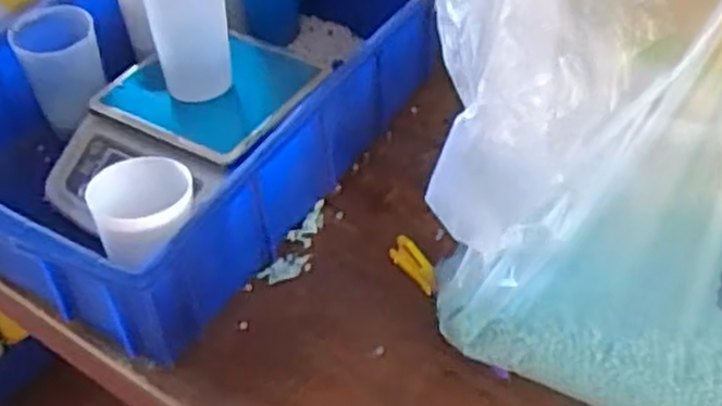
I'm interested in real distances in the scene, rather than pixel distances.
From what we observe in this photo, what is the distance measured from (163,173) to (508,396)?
0.872 feet

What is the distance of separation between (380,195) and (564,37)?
30.4cm

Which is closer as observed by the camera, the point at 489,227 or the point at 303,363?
the point at 489,227

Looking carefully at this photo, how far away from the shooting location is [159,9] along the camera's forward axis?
587mm

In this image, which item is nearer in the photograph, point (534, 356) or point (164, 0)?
point (534, 356)

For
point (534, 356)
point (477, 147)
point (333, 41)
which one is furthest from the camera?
point (333, 41)

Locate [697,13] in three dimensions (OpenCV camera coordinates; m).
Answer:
(0.158, -0.089, 0.367)

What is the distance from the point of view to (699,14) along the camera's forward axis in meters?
0.368

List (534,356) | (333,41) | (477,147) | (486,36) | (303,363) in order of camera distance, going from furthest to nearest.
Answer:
(333,41)
(303,363)
(534,356)
(477,147)
(486,36)

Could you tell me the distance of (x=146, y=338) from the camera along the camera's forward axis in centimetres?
52.2

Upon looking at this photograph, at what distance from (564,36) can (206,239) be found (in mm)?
261

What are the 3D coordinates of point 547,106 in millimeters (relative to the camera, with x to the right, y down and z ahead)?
(90, -46, 380)

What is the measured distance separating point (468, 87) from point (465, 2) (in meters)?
0.045

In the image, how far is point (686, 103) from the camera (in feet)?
1.303

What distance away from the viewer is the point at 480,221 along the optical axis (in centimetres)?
44.7

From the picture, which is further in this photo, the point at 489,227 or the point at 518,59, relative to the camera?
the point at 489,227

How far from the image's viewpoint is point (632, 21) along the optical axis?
0.361 meters

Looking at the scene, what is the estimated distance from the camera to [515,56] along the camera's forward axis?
1.172ft

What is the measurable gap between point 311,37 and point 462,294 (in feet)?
1.272

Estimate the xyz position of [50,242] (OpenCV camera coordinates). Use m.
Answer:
(-0.185, 0.023, 0.487)

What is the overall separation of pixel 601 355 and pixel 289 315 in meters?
0.226

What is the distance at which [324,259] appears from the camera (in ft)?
2.000

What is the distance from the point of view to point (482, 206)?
439mm
